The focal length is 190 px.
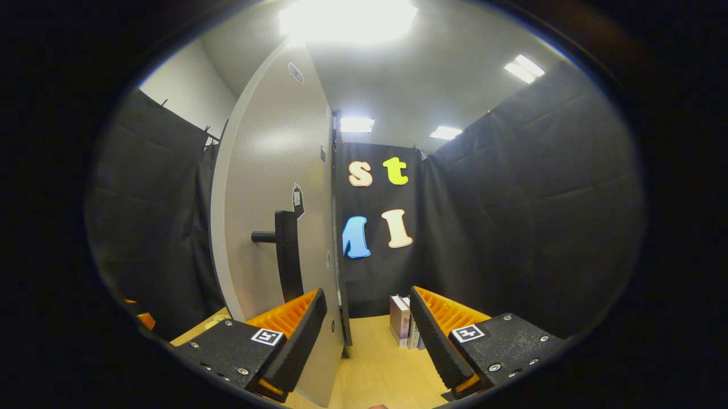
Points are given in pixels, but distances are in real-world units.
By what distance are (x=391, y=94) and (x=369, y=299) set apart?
98.35 inches

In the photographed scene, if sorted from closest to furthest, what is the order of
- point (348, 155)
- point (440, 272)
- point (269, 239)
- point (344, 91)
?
point (269, 239) < point (440, 272) < point (348, 155) < point (344, 91)

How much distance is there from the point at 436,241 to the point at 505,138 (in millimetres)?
794

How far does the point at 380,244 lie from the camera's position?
1085mm

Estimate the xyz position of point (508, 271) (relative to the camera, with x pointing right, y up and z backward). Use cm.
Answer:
(65.4, -32.2, -59.4)

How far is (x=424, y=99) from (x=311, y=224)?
2528 mm

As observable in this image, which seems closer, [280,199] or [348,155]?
[280,199]

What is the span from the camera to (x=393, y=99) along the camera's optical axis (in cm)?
200.6

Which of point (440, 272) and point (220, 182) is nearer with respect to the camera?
point (220, 182)

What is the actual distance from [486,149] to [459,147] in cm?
24.9

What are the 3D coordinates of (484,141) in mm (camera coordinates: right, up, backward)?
(658, 421, -788)

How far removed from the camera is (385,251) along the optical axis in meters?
1.075

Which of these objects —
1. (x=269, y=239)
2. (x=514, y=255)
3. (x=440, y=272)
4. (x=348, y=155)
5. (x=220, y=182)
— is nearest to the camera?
(x=220, y=182)

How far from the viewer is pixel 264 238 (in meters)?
0.124

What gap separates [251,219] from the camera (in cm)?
12.2

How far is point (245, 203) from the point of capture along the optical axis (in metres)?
0.116

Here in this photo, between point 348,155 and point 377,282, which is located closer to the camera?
point 377,282

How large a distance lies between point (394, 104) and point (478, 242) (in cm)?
227.5

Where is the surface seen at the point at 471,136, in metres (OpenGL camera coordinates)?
(0.642, 0.496, -0.890)

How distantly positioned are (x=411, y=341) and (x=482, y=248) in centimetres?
63.1

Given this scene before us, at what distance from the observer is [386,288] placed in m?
0.989

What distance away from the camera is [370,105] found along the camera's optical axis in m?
2.188

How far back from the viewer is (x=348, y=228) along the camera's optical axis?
1.081 metres
